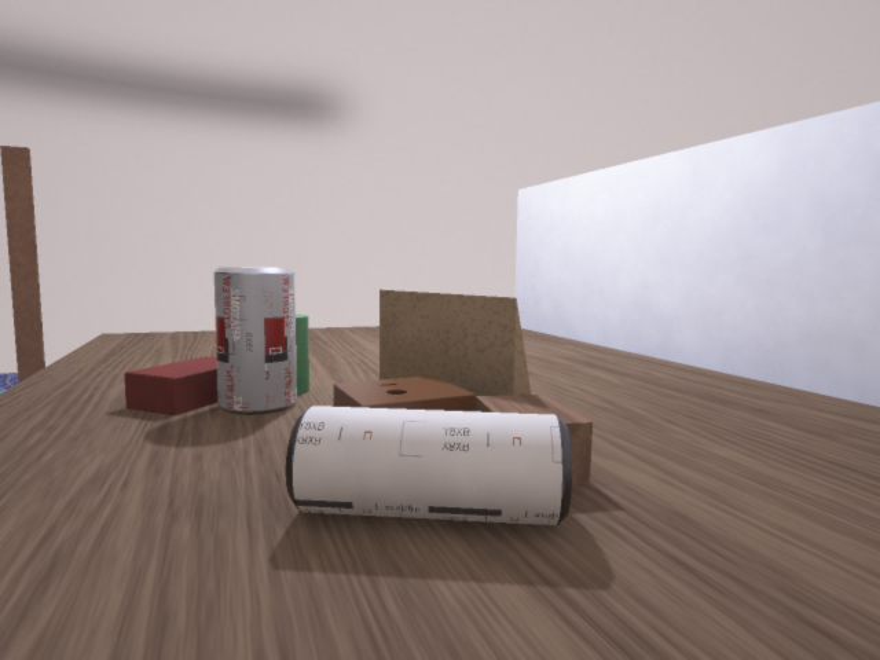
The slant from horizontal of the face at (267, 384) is 90 degrees.
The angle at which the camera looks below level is 7 degrees.
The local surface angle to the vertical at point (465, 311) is 0 degrees.
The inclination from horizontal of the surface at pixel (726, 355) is 90 degrees.
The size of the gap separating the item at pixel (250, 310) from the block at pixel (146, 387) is 7mm.
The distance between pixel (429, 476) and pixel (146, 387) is 318mm.
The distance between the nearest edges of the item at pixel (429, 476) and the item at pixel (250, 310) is 166mm.
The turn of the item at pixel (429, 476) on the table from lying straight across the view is 5 degrees.
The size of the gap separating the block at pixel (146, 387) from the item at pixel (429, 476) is 205mm.
